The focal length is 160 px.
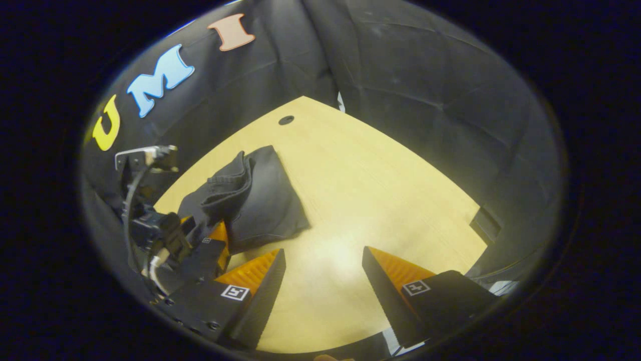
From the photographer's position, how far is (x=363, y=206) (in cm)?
26.6

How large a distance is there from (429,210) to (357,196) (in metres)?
0.139

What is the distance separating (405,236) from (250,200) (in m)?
0.281

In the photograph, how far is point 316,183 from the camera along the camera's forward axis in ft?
1.022

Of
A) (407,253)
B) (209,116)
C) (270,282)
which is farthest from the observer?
(209,116)

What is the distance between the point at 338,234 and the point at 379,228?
0.069m

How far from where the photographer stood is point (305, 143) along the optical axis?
38.7cm

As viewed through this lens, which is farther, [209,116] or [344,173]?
[209,116]

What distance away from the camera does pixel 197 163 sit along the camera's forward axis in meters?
0.499

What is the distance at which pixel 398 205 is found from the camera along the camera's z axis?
0.835ft

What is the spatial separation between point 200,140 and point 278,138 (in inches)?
15.06

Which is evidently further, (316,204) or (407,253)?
(316,204)

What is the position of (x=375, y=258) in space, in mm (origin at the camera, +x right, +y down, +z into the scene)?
(45, 70, 116)

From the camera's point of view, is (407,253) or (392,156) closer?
(407,253)

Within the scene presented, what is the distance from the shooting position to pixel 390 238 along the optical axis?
22.7 centimetres

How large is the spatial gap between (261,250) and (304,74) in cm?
74.5

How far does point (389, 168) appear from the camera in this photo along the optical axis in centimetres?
29.9

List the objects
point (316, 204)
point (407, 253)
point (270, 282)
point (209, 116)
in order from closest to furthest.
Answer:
point (270, 282) → point (407, 253) → point (316, 204) → point (209, 116)

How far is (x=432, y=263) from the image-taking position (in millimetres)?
184

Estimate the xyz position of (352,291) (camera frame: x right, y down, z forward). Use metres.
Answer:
(0.047, 0.183, 0.189)

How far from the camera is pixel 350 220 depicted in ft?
0.845

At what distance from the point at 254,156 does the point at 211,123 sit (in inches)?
14.60

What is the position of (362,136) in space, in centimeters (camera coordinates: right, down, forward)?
(9.9, -13.3, 36.6)
